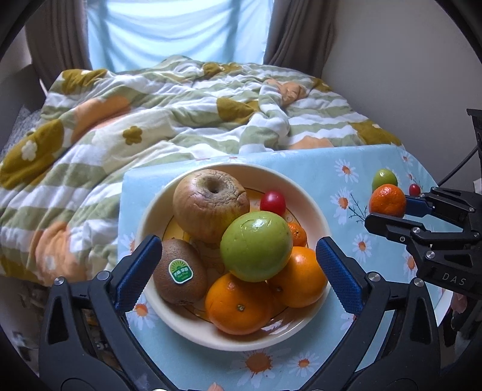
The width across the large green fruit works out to 5.2 cm.
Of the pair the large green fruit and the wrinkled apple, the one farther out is the wrinkled apple.
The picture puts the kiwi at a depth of 13.4 cm.
